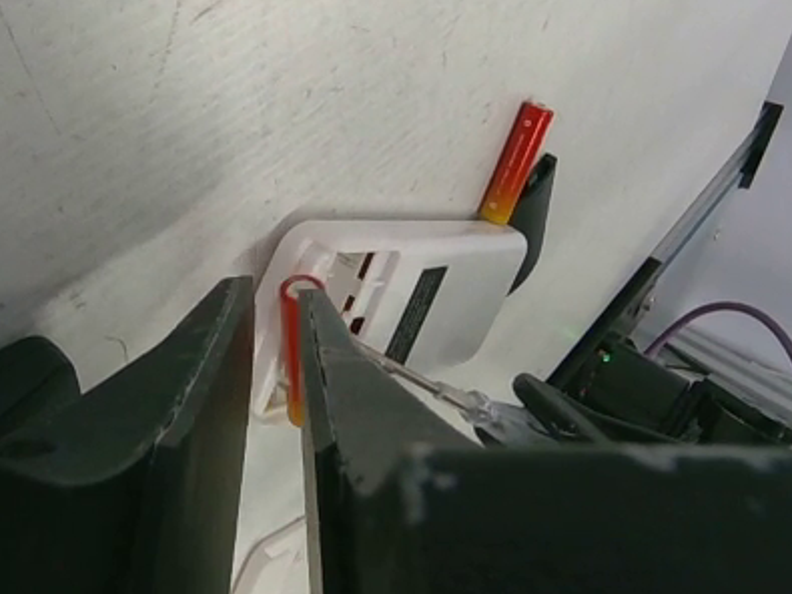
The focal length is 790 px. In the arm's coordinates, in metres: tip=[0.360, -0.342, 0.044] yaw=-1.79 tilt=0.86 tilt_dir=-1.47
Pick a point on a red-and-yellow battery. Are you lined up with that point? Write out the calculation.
Red-and-yellow battery: pixel (534, 119)
Spot straight below the gripper: (179, 238)
Offset right in the image ≈ 0.144 m
Offset up in the image ≈ -0.030 m (measured in the arm's xy plane; from this camera angle, the point appears above the landing spot)
Image right, in the arm's axes = (cos(yaw), sin(yaw)) = (cos(-1.79), sin(-1.79)) = (-0.217, -0.976)
Image up, in the arm's axes = (-sin(yaw), cos(yaw)) = (0.976, -0.217)
Move = offset right × image right + offset up × image up = 0.144 × (-0.217, -0.976) + (-0.030) × (0.976, -0.217) = (-0.061, -0.134) m
Goal = tip + move = (0.360, -0.342) + (-0.061, -0.134) = (0.299, -0.476) m
Length of the move = √((-0.061)² + (-0.134)²) = 0.147 m
Lined up (within 0.02 m)? 0.147 ≥ 0.02, so no
